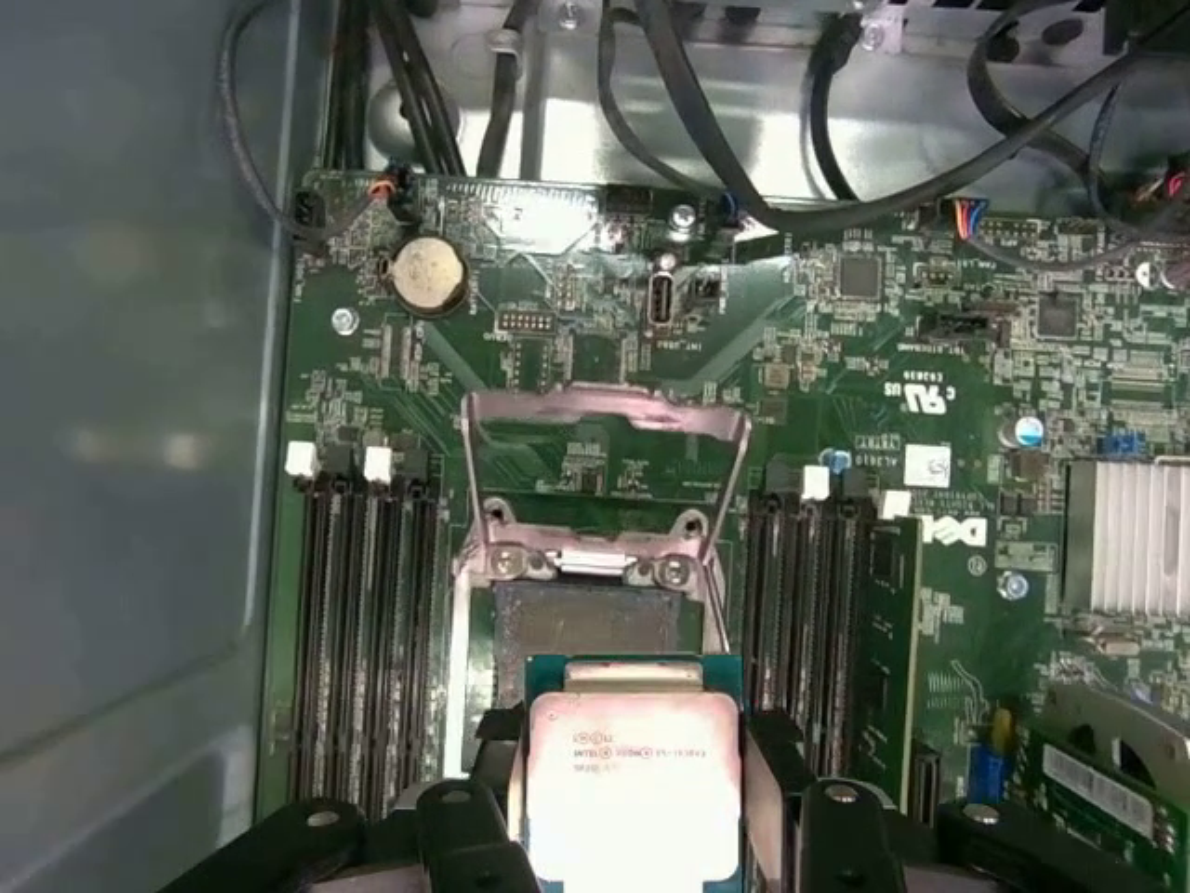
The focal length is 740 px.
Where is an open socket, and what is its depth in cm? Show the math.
Location: (586, 624)
Endpoints: (493, 645), (701, 616)
Span in pixels = √((701 − 493)² + (645 − 616)²) = 210 px
Real span ≈ 5.9 cm
Depth = focal length × real span / span in pixels = 740 × 5.9 / 210 = 20.8 cm
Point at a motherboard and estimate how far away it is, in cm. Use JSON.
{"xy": [874, 373], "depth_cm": 21.2}
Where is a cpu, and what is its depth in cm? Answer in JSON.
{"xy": [631, 784], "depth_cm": 14.1}
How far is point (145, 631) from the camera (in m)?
0.157
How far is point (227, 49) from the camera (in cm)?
17.0
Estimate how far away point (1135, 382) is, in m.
0.212
